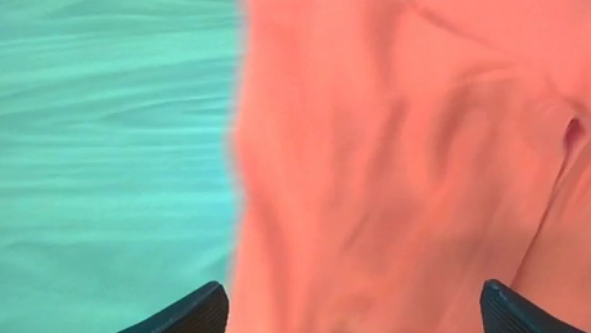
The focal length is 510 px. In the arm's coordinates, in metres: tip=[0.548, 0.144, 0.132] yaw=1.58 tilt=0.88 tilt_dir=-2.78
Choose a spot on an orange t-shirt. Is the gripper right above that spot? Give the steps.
Orange t-shirt: at (514, 118)
Going straight down, the gripper lands at: (446, 250)
Error right in the image ≈ 0.034 m
Error up in the image ≈ 0.063 m
Image right, in the arm's axes = (cos(yaw), sin(yaw)) = (cos(1.58), sin(1.58)) = (-0.009, 1.000)
Image up, in the arm's axes = (-sin(yaw), cos(yaw)) = (-1.000, -0.009)
Move = error right × image right + error up × image up = 0.034 × (-0.009, 1.000) + 0.063 × (-1.000, -0.009) = (-0.063, 0.033) m
Goal = tip + move = (0.548, 0.144) + (-0.063, 0.033) = (0.485, 0.177) m
Distance to move = √((-0.063)² + 0.033²) = 0.071 m
Lined up (within 0.02 m)? 0.071 ≥ 0.02, so no
